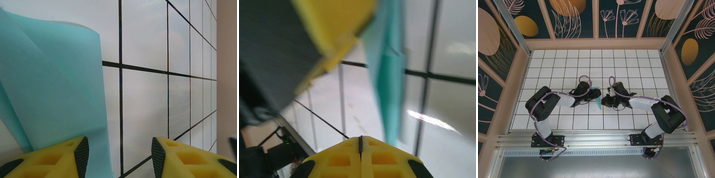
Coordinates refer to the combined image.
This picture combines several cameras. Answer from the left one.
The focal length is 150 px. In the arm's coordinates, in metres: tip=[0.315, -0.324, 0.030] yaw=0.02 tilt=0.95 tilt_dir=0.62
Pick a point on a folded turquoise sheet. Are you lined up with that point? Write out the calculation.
Folded turquoise sheet: at (55, 85)
Where the gripper would land if lowered vertically: (95, 135)
Gap right in the picture: about -0.031 m
Gap up in the picture: about 0.037 m
Picture right, in the arm's axes = (cos(yaw), sin(yaw)) = (cos(0.02), sin(0.02)) = (1.000, 0.020)
Picture up, in the arm's axes = (-sin(yaw), cos(yaw)) = (-0.020, 1.000)
Move = gap right * picture right + gap up * picture up = -0.031 * (1.000, 0.020) + 0.037 * (-0.020, 1.000) = (-0.032, 0.036) m
Goal = tip + move = (0.315, -0.324) + (-0.032, 0.036) = (0.283, -0.288) m
Distance to move = sqrt((-0.032)^2 + 0.036^2) = 0.048 m
Lined up (within 0.02 m)? 0.048 >= 0.02, so no
